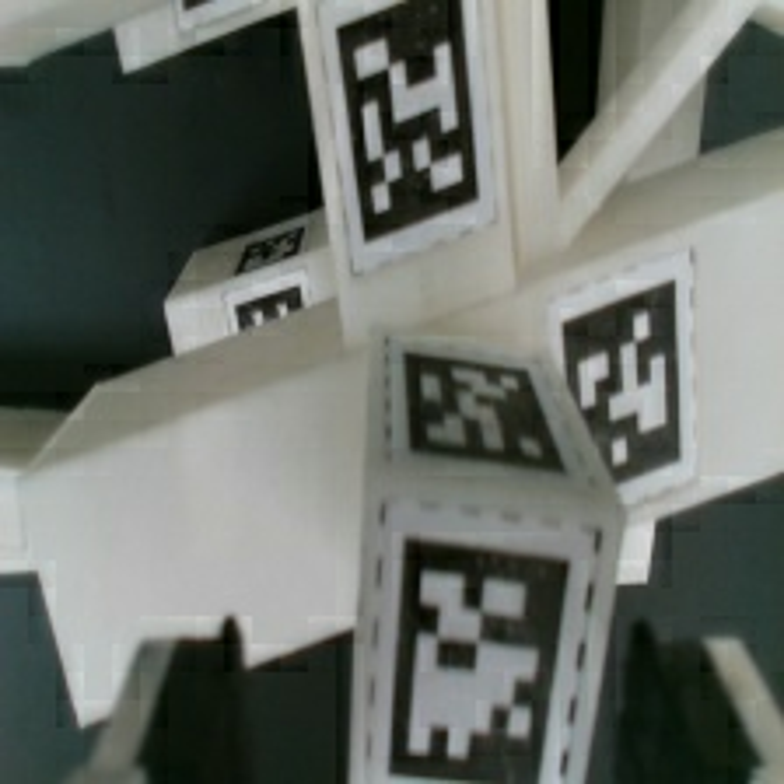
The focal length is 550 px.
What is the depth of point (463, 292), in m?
0.100
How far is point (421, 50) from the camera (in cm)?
9.2
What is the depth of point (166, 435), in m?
0.101
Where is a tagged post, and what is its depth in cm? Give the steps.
Position in the image: (474, 526)
Opposite edges: (364, 558), (612, 576)
Size in the image = sqrt((612 - 364)^2 + (576 - 558)^2) = 249 px
Actual size ≈ 3.2 cm
Distance from the camera = focal length * actual size / size in the image = 550 * 3.2 / 249 = 7.1 cm
